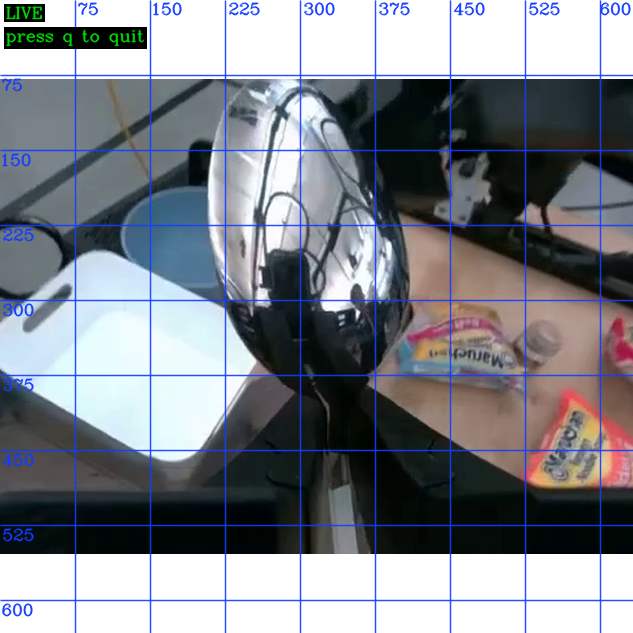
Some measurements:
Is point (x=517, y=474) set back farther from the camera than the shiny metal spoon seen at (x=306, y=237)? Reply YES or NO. YES
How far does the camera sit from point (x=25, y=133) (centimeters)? 187.4
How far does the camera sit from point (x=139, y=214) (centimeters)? 44.5
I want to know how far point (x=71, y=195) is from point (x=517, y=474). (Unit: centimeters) 187.4
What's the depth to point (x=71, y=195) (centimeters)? 170.0
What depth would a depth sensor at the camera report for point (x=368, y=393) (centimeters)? 9.6
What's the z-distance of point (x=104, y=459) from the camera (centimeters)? 33.6
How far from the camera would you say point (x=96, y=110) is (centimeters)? 207.7
